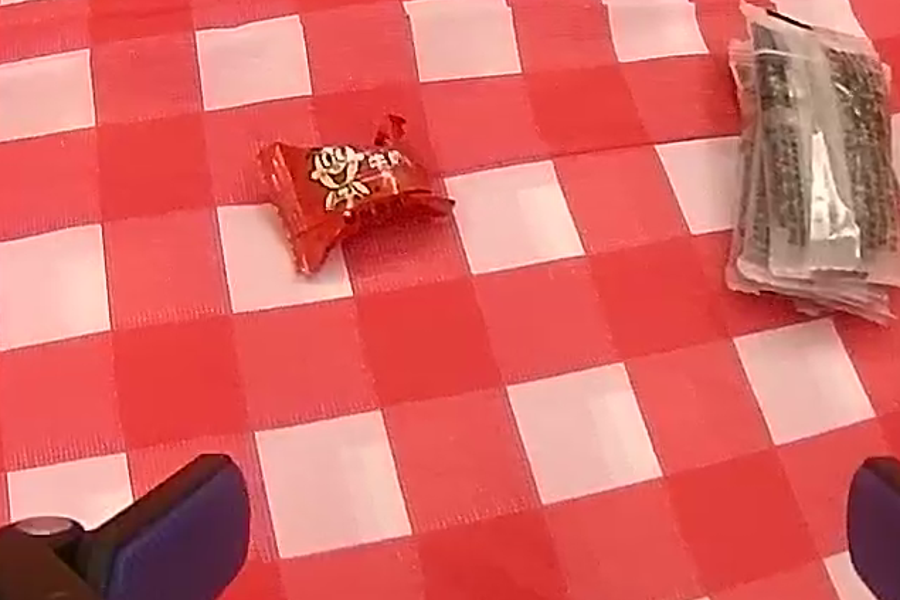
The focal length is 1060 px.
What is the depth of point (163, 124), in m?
0.249
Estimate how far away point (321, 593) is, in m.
0.196
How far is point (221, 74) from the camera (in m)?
0.257
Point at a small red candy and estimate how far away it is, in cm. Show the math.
Pixel: (347, 195)
Endpoints: (278, 215), (412, 158)
Size in the image = √((412 - 278)² + (215 - 158)²) = 146 px
Real size ≈ 3.4 cm
Depth = focal length × real size / size in the image = 1060 × 3.4 / 146 = 24.7 cm
